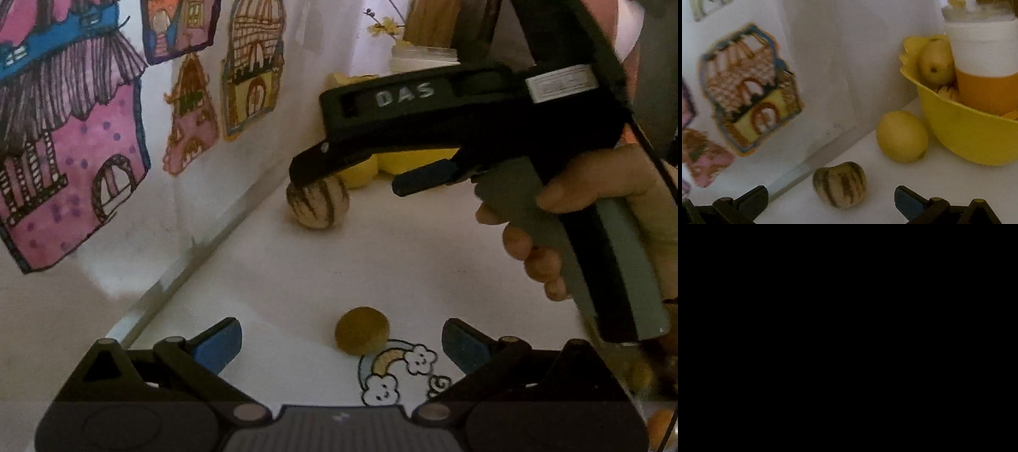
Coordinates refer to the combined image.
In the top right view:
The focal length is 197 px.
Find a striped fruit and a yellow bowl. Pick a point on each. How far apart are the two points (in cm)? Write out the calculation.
Striped fruit: pixel (839, 184), depth ≈ 17.3 cm
Yellow bowl: pixel (972, 143), depth ≈ 14.5 cm
Gap across the image ≈ 12.7 cm
Depth gap = 17.3 − 14.5 = 2.8 cm
Total distance = √(gap across the image² + depth gap²) = √(12.7² + 2.8²) = 13.0 cm
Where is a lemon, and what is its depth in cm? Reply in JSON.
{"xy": [902, 136], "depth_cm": 18.8}
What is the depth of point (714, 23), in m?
0.112
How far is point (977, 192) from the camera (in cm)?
15.4
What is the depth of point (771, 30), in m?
0.139
